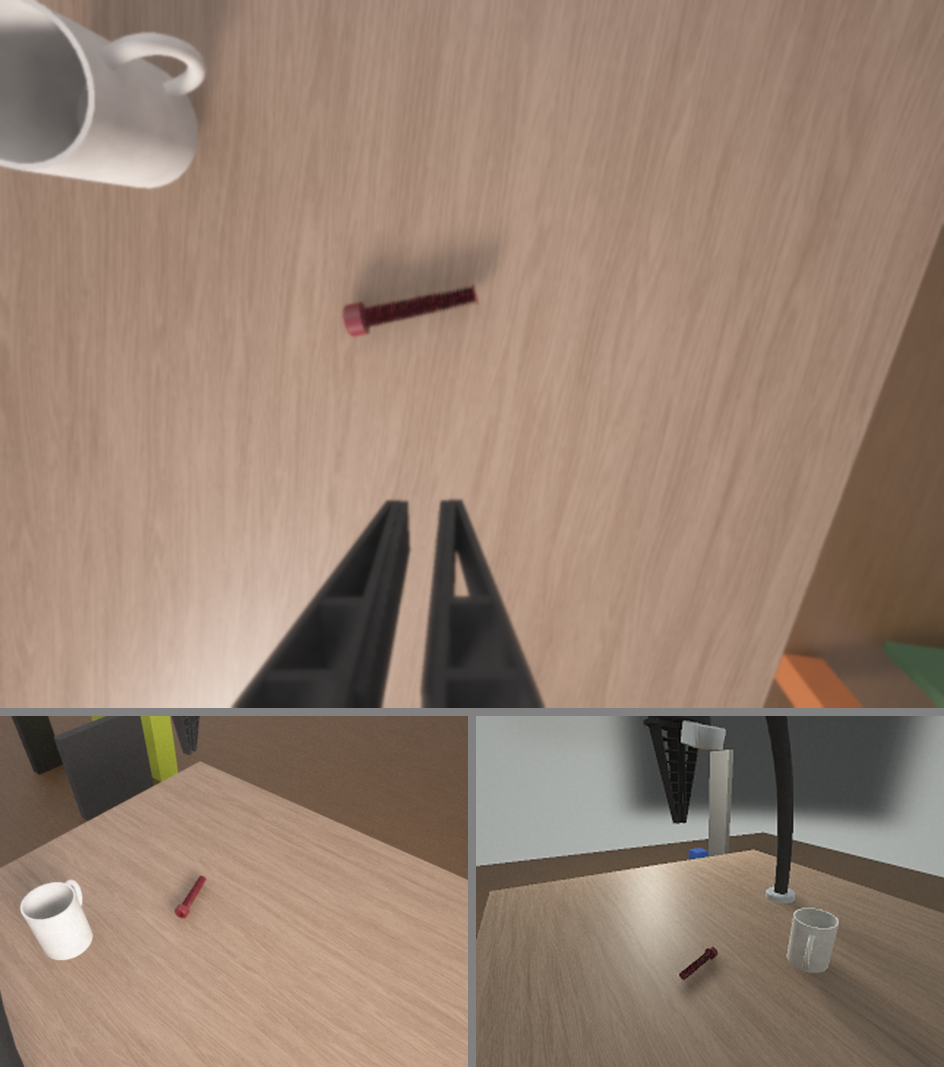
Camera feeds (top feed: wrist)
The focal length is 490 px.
<question>Check which of the mug at pixel 124,100 and the bolt at pixel 402,309 is farther from the camera. Answer in JSON.</question>
<answer>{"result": "bolt"}</answer>
<question>Estimate the real-world distance between the bolt at pixel 402,309 and the mug at pixel 124,100. Answer in inches. Answer in JSON.</question>
<answer>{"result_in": 7.8}</answer>
<question>What is the depth value of the point at 514,382 (inches)? Answer in JSON.</question>
<answer>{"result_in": 15.5}</answer>
<question>I need to know which is nearer the camera, the point at 377,481 or the point at 388,90. Answer in JSON.</question>
<answer>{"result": "point at 388,90"}</answer>
<question>Say which is nearer to the lens: the point at 675,633 or the point at 339,199. Answer in JSON.</question>
<answer>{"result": "point at 339,199"}</answer>
<question>Determine whether the point at 652,356 or the point at 302,59 is closer to the camera. Answer in JSON.</question>
<answer>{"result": "point at 302,59"}</answer>
<question>What's the distance between the point at 652,356 and the point at 675,633 (inches)? Answer in JSON.</question>
<answer>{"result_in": 10.4}</answer>
